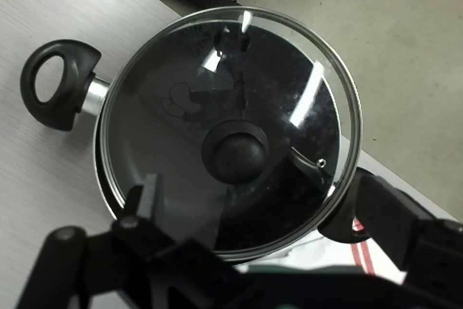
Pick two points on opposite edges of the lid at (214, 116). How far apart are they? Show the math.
True size ≈ 24.3 cm
Edge pixels: (128, 63), (341, 194)
Size in pixels = √((341 − 128)² + (194 − 63)²) = 250 px
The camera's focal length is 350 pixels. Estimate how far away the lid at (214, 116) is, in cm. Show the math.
Distance = focal length × true size / size in pixels = 350 × 24.3 / 250 = 34.0 cm
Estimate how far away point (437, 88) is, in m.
1.470
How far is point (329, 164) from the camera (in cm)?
35.5
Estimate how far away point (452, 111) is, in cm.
149.4
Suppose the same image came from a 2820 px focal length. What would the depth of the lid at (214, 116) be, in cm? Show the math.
Distance = focal length × true size / size in pixels = 2820 × 24.3 / 250 = 274.1 cm
